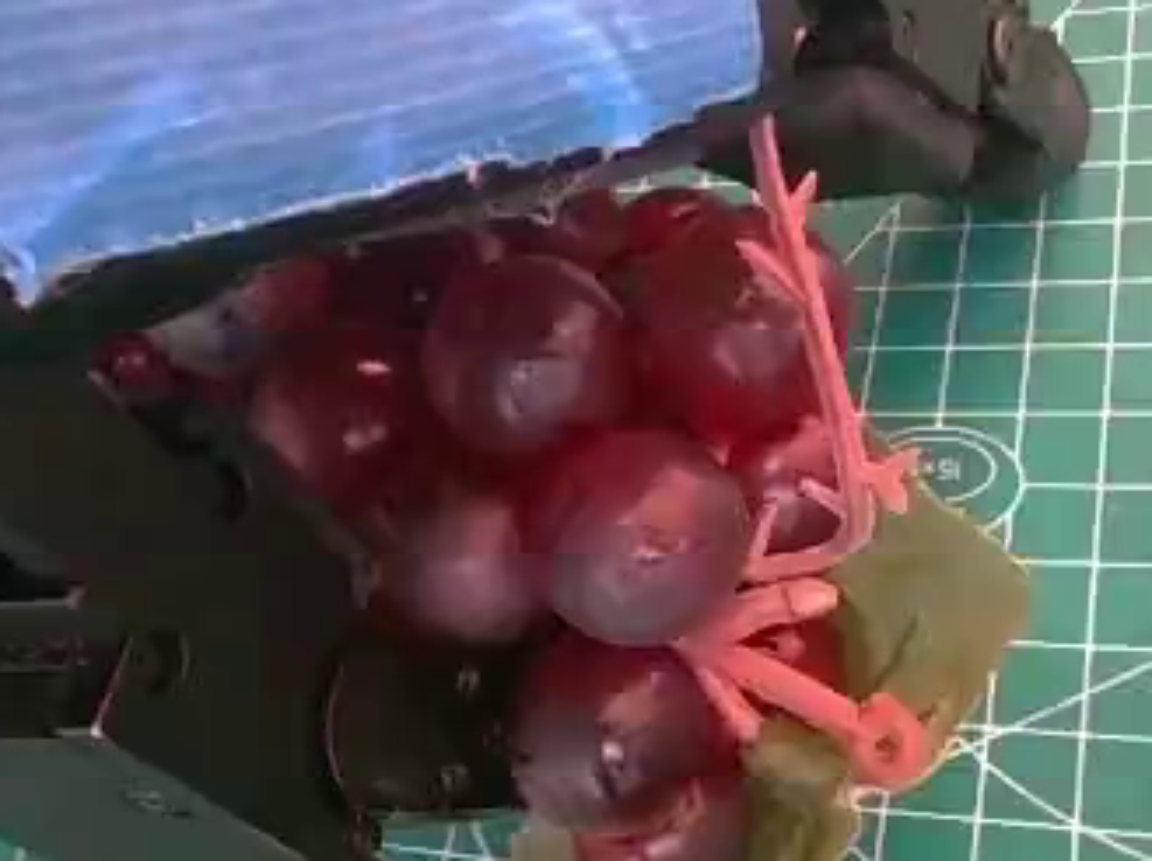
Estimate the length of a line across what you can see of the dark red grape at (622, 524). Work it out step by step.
True size ~ 1.5 cm
Edges: (560, 462), (708, 610)
Size in pixels = sqrt((708 - 560)**2 + (610 - 462)**2) = 209 px
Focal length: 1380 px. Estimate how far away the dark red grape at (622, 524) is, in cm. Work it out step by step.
Distance = focal length * true size / size in pixels = 1380 * 1.5 / 209 = 9.9 cm
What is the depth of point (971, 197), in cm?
17.4
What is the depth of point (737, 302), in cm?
10.3
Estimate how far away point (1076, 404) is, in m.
0.160
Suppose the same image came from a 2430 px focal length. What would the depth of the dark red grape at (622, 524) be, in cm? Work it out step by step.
Distance = focal length * true size / size in pixels = 2430 * 1.5 / 209 = 17.4 cm
